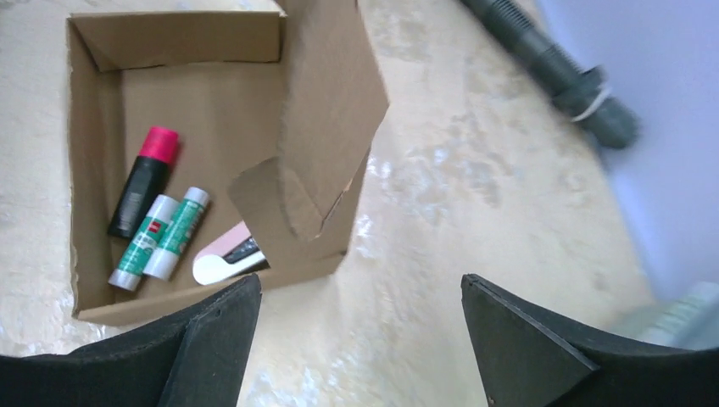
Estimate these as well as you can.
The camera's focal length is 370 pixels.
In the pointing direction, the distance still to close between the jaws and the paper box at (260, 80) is 11.7 inches.
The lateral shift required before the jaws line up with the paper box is 4.5 inches left.
